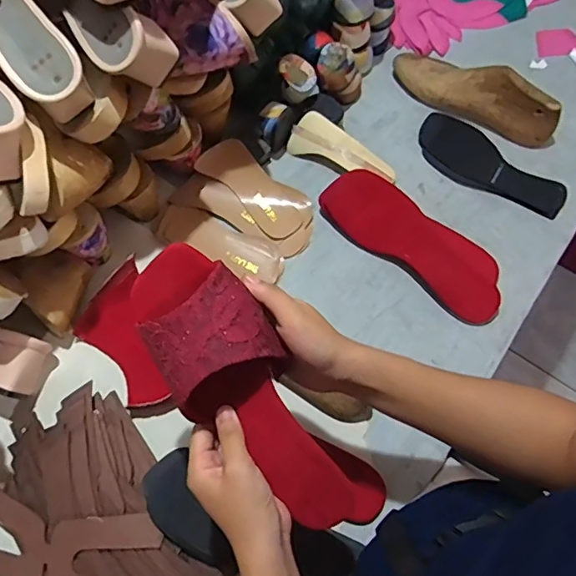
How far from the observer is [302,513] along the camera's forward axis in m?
0.413

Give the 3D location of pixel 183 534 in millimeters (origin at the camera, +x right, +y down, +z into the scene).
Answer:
(-101, 238, 503)

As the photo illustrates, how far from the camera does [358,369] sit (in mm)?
400

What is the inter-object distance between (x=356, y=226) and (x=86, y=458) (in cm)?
40.1

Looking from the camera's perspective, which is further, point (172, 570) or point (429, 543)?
point (172, 570)

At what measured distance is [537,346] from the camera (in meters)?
1.421

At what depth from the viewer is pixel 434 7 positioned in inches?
33.02

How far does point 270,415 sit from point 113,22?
1.177ft

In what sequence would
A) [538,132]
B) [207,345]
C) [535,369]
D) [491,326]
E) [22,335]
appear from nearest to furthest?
[207,345]
[22,335]
[491,326]
[538,132]
[535,369]

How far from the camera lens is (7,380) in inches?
21.02

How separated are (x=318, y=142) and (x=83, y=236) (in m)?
0.336

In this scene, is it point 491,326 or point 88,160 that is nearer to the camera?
point 88,160

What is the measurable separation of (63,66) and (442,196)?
1.582 feet

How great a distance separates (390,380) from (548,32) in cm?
72.4

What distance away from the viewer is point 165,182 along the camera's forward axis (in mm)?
703

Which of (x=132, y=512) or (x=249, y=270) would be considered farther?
(x=249, y=270)

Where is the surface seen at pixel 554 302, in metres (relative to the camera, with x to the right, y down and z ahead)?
(0.743, 0.041, 1.454)

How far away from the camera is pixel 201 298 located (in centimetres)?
37.3

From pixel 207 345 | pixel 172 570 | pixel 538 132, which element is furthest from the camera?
pixel 538 132

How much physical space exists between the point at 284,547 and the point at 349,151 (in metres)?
0.500

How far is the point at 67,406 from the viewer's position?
1.796 ft

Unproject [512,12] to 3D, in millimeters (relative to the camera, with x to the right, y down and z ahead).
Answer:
(367, -452, 855)

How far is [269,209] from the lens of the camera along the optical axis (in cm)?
68.4
